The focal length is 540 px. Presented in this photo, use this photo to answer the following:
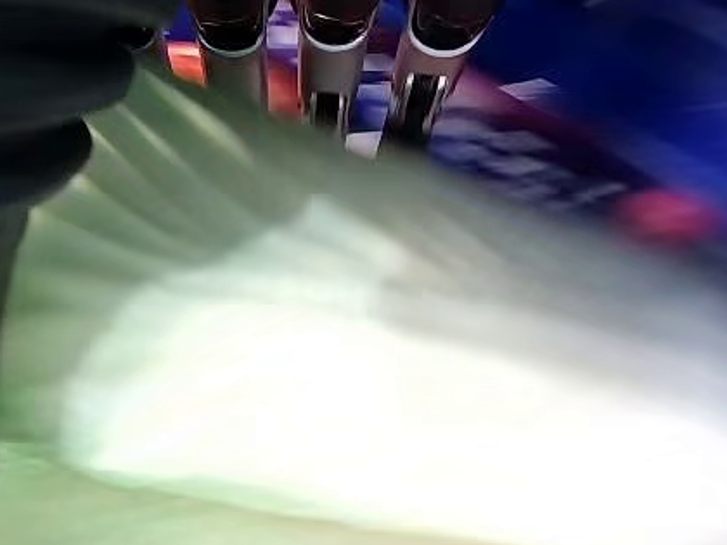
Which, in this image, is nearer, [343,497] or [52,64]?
[52,64]

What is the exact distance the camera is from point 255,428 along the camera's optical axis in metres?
0.085

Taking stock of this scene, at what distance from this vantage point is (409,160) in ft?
0.335

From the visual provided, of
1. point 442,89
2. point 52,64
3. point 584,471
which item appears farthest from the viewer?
point 442,89

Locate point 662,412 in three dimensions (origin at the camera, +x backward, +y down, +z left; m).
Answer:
(-0.103, 0.025, -0.051)

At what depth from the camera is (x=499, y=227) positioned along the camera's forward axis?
101 mm

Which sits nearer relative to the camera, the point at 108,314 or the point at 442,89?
the point at 108,314

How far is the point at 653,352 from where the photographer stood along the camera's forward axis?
105 mm

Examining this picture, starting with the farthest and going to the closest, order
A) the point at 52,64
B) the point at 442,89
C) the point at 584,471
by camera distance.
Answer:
the point at 442,89
the point at 584,471
the point at 52,64

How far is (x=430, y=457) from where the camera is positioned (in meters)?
0.093

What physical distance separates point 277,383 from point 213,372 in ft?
0.034

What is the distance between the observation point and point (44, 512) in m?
0.082

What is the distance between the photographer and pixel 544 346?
9.8cm

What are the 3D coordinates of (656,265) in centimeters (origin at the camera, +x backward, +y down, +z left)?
(-11.2, -0.1, -5.4)

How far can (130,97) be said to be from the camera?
0.085m

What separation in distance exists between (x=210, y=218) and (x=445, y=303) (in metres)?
0.041

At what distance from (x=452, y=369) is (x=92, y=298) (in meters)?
0.059

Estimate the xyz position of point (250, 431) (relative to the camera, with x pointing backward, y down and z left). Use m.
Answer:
(-0.085, 0.026, 0.018)

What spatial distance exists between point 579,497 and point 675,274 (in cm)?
4.6

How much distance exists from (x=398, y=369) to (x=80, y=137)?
0.059m

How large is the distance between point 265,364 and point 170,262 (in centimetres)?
2.2

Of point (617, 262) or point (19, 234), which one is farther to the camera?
point (617, 262)

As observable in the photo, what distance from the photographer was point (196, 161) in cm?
8.6
